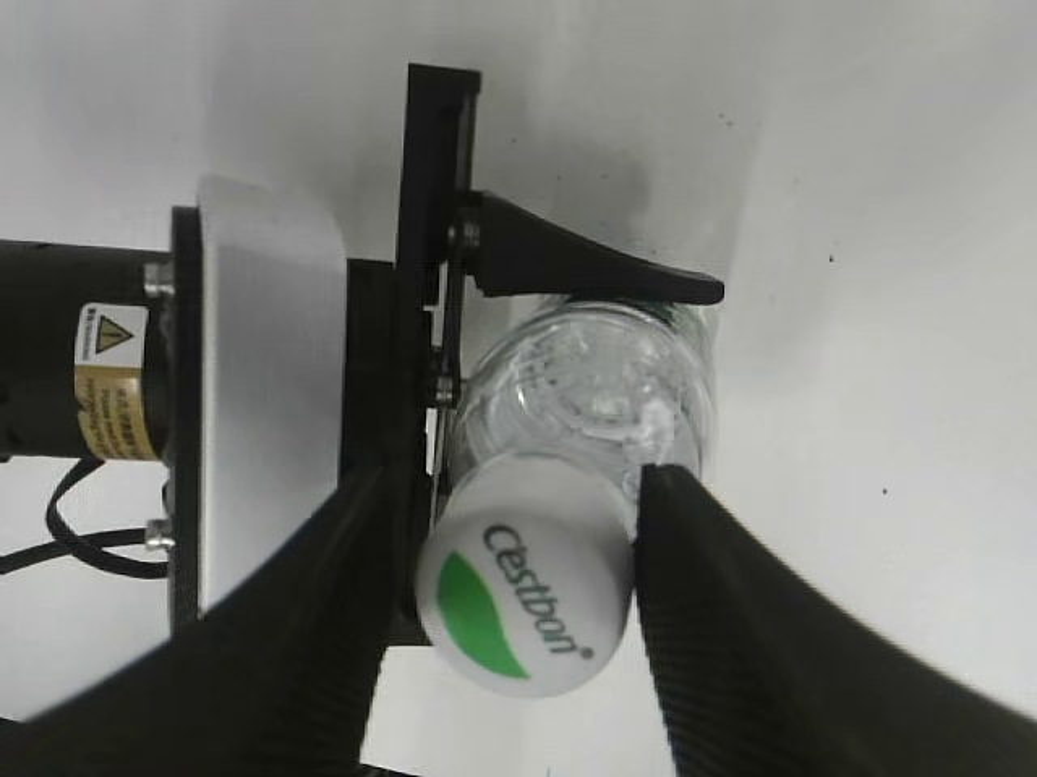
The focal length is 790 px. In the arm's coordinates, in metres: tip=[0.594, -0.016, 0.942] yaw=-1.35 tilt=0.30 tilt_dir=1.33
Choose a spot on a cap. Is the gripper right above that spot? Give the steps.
Cap: pixel (522, 604)
Going straight down, the gripper lands at: (515, 524)
Error right in the picture ≈ 0.004 m
Error up in the picture ≈ -0.003 m
Picture right, in the arm's axes = (cos(yaw), sin(yaw)) = (cos(-1.35), sin(-1.35)) = (0.219, -0.976)
Picture up, in the arm's axes = (-sin(yaw), cos(yaw)) = (0.976, 0.219)
Move = error right * picture right + error up * picture up = 0.004 * (0.219, -0.976) + (-0.003) * (0.976, 0.219) = (-0.002, -0.005) m
New position = tip + move = (0.594, -0.016) + (-0.002, -0.005) = (0.592, -0.021) m
Distance to move = sqrt((-0.002)^2 + (-0.005)^2) = 0.005 m
Lined up (within 0.02 m)? 0.005 < 0.02, so yes
